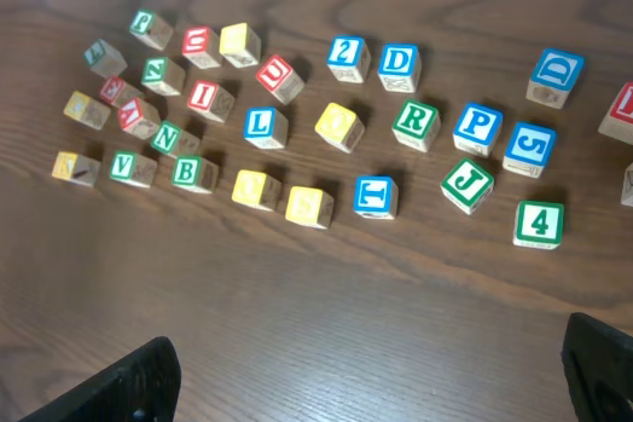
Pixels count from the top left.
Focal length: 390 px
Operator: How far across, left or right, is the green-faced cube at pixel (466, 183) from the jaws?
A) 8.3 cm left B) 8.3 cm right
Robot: B
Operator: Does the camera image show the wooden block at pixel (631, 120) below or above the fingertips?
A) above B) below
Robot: A
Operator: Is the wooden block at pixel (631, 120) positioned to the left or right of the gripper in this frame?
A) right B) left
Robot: A
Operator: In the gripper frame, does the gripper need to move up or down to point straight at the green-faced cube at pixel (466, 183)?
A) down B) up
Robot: A
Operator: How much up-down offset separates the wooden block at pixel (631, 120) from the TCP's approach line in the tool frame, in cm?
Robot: 1.8 cm up.
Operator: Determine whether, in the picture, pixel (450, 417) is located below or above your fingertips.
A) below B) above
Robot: A
